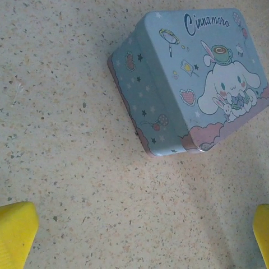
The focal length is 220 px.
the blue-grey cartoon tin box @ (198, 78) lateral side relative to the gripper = right
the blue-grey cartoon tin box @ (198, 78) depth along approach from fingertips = 5.3 inches
